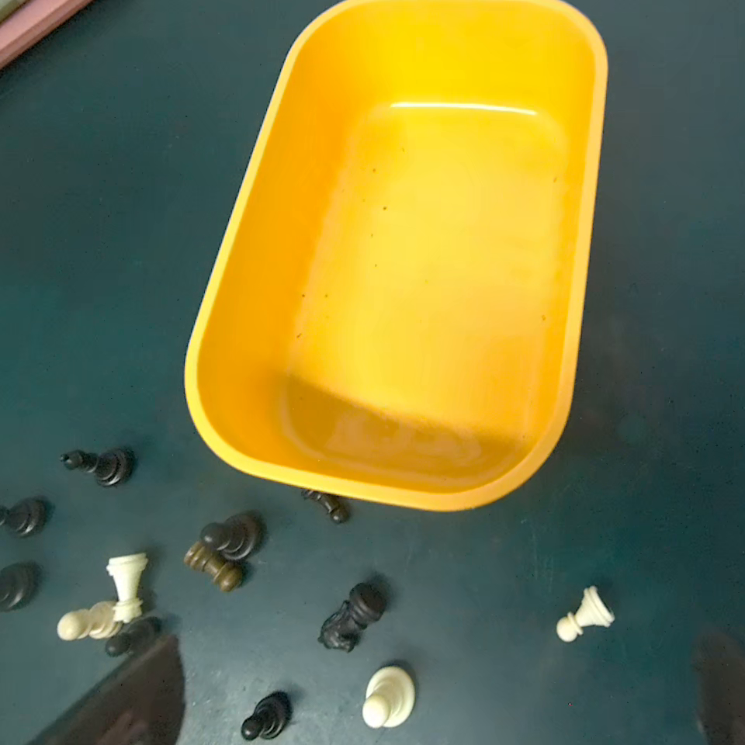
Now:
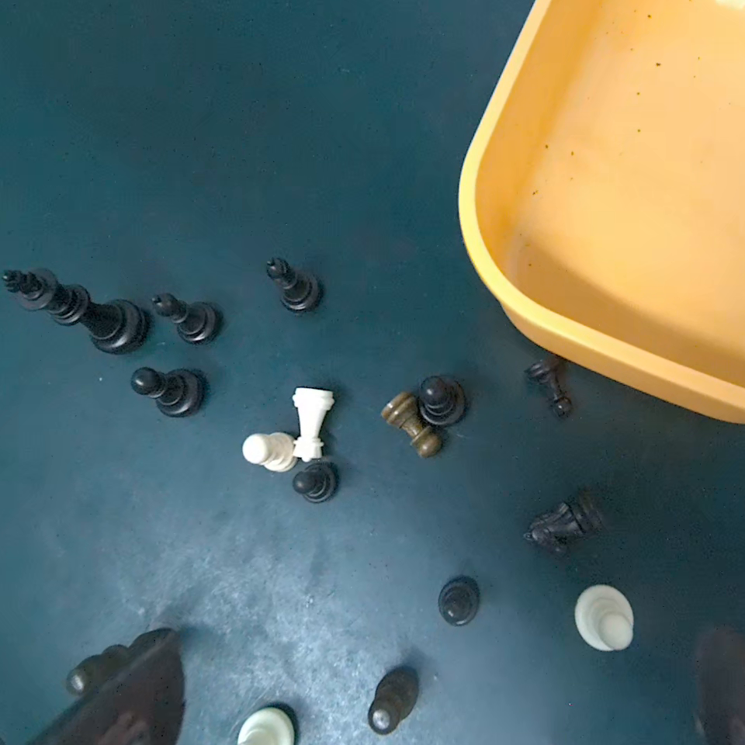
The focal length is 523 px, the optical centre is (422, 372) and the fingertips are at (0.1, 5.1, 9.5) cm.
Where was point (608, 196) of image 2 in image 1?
[359, 325]
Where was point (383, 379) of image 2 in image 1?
[192, 528]
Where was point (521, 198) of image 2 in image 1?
[284, 344]
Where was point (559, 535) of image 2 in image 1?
[343, 633]
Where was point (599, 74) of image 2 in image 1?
[339, 225]
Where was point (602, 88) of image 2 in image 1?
[344, 236]
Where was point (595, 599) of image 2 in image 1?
[377, 683]
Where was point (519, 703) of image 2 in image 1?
out of view
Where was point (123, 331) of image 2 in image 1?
out of view
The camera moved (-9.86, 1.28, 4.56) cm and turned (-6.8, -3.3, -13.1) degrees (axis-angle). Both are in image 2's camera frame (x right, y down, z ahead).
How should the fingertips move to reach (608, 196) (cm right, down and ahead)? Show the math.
In image 1: (359, 325)
Lens distortion: small
Corrected for the turn = (359, 325) rotated by (6.8, 3.3, 13.1) degrees = (408, 252)
Disparity in x = 408 − 608 = -200 px
Pixels from centre = 408 − 422 = -14 px
Depth = (focal length × move right − pixels from centre × move ahead) / disparity = (523 × (-9.86) − (-14) × 4.56) / (-200) = (-5156.78 − (-63.84)) / (-200) = -5092.94 / (-200) = 25.5 cm
Right of the camera ≈ 9.1 cm
Down from the camera ≈ -8.0 cm
Offset = (right, down, depth) − fingertips = (9.1, -8.0, 25.5) − (0.1, 5.1, 9.5) = (9.0, -13.1, 16.0) cm
Would the fingertips close on that exact spot? no
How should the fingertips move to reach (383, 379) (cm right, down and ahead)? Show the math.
In image 1: (192, 528)
Lens distortion: small
Corrected for the turn = (192, 528) rotated by (6.8, 3.3, 13.1) degrees = (210, 410)
Disparity in x = 210 − 383 = -173 px
Pixels from centre = 210 − 422 = -212 px
Depth = (focal length × move right − pixels from centre × move ahead) / disparity = (523 × (-9.86) − (-212) × 4.56) / (-173) = (-5156.78 − (-966.72)) / (-173) = -4190.06 / (-173) = 24.2 cm
Right of the camera = (x − centre x) × depth / focal length = (383 − 422) × 24.2 / 523 = -1.8 cm
Down from the camera = (y − centre y) × depth / focal length = (379 − 372) × 24.2 / 523 = 0.3 cm
Offset = (right, down, depth) − fingertips = (-1.8, 0.3, 24.2) − (0.1, 5.1, 9.5) = (-1.9, -4.8, 14.7) cm
Would the fingertips close on that exact spot? no
